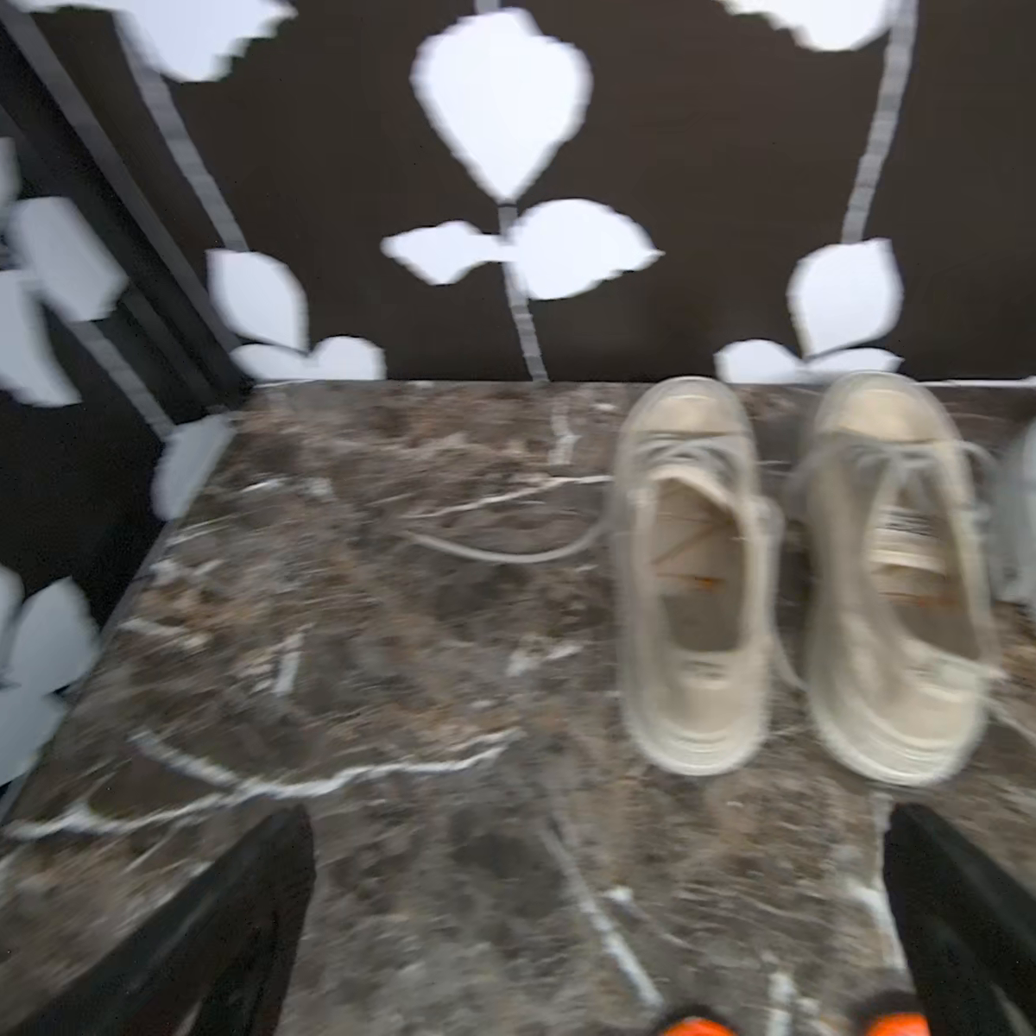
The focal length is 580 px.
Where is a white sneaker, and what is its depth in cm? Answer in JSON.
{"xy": [904, 653], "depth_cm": 25.8}
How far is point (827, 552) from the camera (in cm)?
33.2
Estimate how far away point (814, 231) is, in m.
0.40
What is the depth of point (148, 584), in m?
0.42
